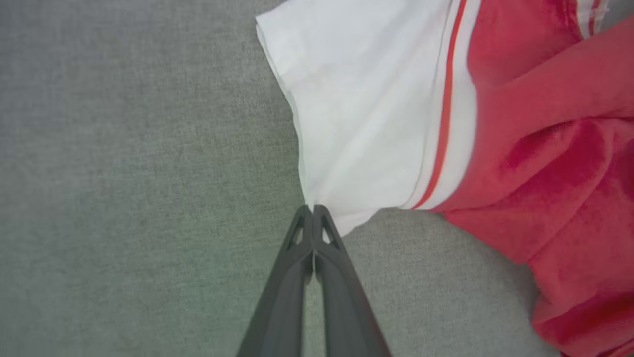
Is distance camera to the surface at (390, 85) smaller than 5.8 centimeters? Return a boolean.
False
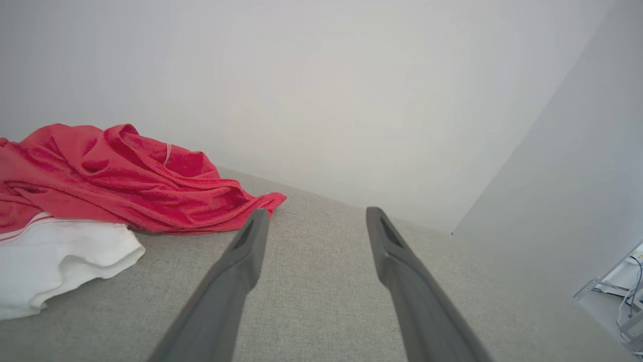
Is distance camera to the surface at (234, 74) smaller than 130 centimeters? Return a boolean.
True
